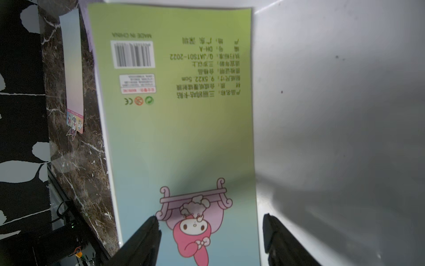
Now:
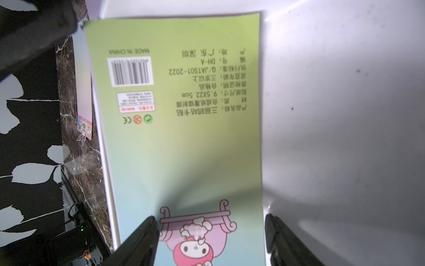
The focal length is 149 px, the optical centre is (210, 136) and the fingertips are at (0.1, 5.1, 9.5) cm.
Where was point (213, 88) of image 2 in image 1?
[210, 73]
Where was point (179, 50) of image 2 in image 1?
[179, 37]
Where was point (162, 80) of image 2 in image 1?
[163, 64]
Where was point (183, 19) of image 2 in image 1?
[183, 7]
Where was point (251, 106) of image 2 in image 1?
[244, 91]
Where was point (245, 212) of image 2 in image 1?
[241, 191]
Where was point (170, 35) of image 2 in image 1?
[171, 22]
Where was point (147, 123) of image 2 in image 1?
[148, 104]
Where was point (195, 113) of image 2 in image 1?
[194, 96]
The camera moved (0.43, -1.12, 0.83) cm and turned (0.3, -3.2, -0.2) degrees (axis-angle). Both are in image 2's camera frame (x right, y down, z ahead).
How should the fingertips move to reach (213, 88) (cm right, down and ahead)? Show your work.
Same point in image 1: (210, 73)
Lens distortion: small
With the camera's turn undone = (210, 73) rotated by (-0.3, 3.2, 0.2) degrees = (219, 74)
Shift in y = 74 - 88 = -14 px
Pixels from centre = 74 - 136 = -62 px
Depth = (focal length * move down - pixels from centre * move ahead) / shift = (149 * (-1.12) - (-62) * 0.83) / (-14) = (-166.88 - (-51.46)) / (-14) = -115.42 / (-14) = 8.2 cm
Right of the camera: about 0.2 cm
Down from the camera: about -2.5 cm
From the fingertips = (right, down, depth) - fingertips = (0.2, -2.5, 8.2) - (0.1, 5.1, 9.5) = (0.1, -7.6, -1.3) cm
Would the fingertips close on that exact spot? no
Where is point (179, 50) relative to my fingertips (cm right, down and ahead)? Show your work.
Same point in image 1: (179, 37)
Lens distortion: small, but non-square pixels can throw off triangulation
Depth: about 8.3 cm
Right of the camera: about -1.7 cm
Down from the camera: about -4.5 cm
From the fingertips = (right, down, depth) - fingertips = (-1.7, -4.5, 8.3) - (0.1, 5.1, 9.5) = (-1.8, -9.6, -1.2) cm
Would the fingertips close on that exact spot? no
